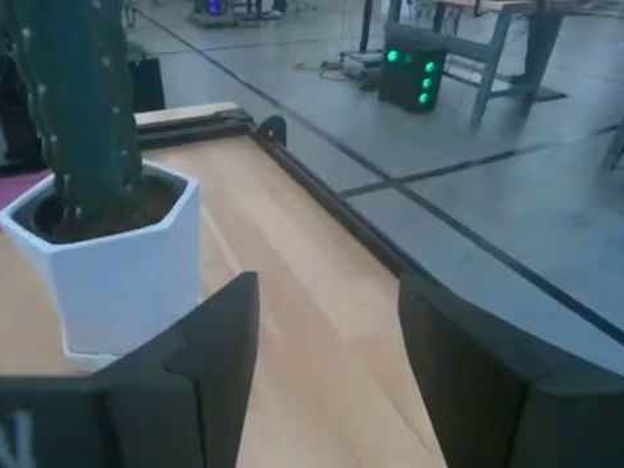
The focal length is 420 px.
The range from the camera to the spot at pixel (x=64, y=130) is twenty-five centimetres.
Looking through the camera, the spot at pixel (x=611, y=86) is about three hundred seventy centimetres away.
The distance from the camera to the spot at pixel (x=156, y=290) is thirty centimetres.
